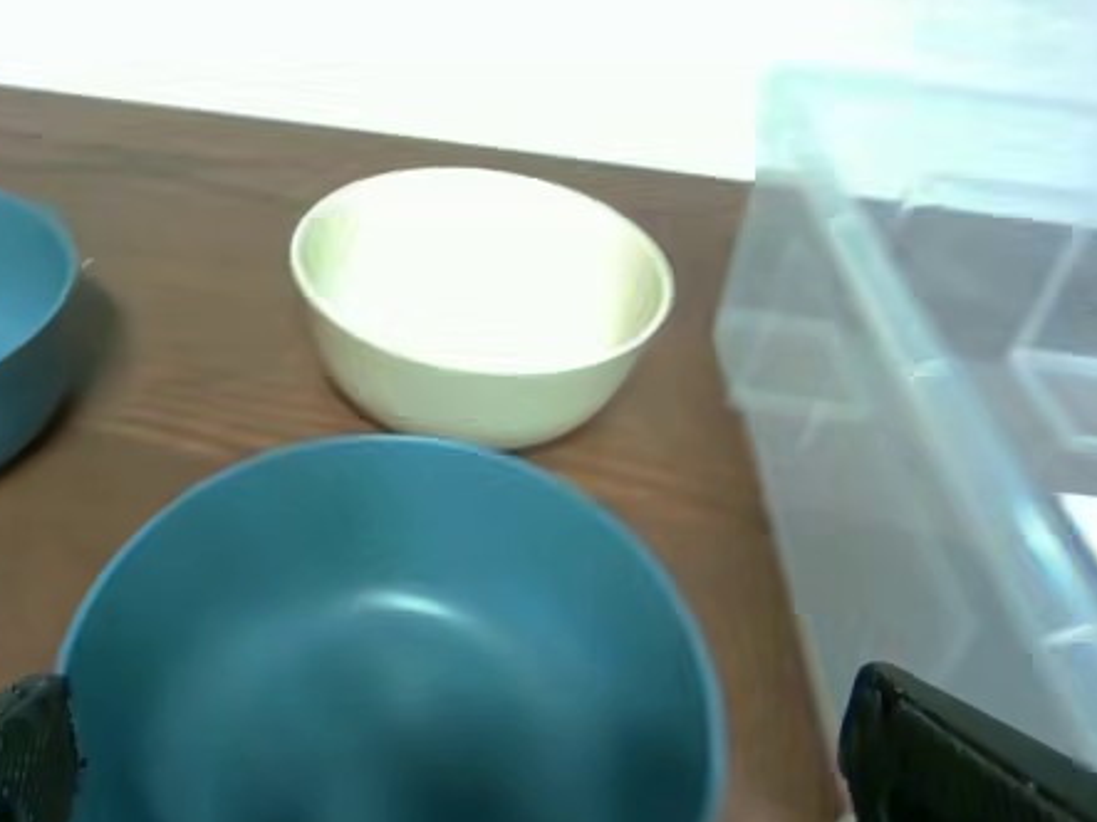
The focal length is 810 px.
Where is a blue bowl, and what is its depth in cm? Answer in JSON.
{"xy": [385, 664], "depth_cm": 27.1}
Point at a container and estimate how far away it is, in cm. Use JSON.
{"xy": [974, 337], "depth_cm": 43.7}
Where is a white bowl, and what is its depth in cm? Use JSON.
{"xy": [484, 285], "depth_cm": 43.5}
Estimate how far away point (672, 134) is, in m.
0.580
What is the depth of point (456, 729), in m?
0.257
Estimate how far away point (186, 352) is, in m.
0.388
